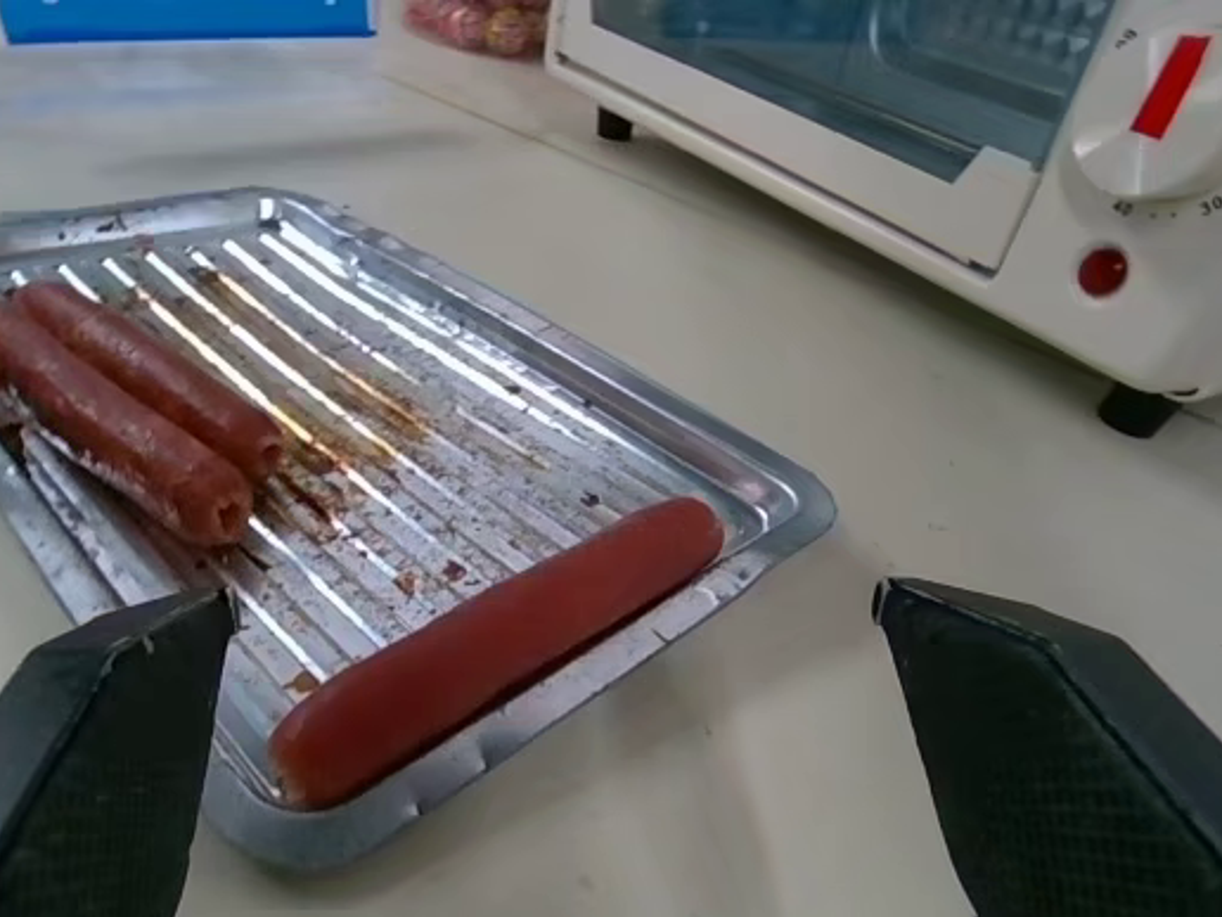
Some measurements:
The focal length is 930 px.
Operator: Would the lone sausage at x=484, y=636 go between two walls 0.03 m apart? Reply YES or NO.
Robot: YES
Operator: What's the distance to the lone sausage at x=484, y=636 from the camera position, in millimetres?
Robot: approx. 145 mm
